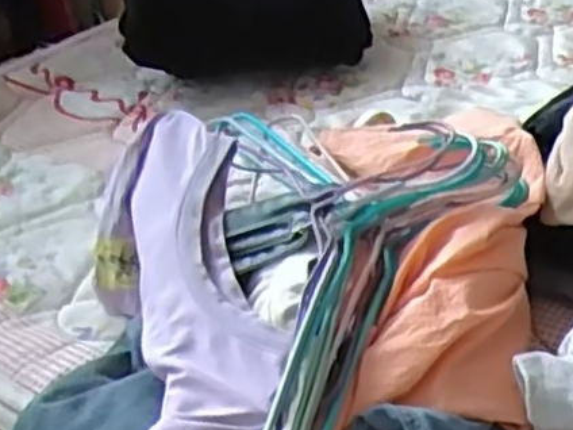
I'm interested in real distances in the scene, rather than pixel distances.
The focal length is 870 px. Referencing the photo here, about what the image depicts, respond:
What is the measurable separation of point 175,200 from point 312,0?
500 mm

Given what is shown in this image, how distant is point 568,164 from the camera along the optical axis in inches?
22.61

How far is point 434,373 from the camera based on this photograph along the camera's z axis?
1.615 ft

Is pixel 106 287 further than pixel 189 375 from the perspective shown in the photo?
Yes

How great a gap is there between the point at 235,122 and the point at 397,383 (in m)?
0.313

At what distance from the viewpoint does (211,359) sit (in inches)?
19.55

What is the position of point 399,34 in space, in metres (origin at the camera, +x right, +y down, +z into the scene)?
(0.141, -0.222, 1.078)

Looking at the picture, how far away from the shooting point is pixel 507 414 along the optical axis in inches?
19.38

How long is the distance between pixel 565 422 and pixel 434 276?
119 millimetres

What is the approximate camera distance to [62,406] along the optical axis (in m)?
0.541

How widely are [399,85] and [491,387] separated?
1.703 feet

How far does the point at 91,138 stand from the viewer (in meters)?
0.879

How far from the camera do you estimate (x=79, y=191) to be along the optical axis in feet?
2.623

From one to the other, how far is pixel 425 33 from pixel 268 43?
20.1cm

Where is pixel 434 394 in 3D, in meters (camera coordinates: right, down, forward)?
(0.085, 0.103, 0.487)

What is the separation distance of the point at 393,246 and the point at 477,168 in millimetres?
77

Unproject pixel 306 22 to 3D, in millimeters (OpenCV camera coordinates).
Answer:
(25, -221, 1022)

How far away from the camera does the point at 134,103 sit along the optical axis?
37.26 inches

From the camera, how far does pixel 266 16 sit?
39.95 inches
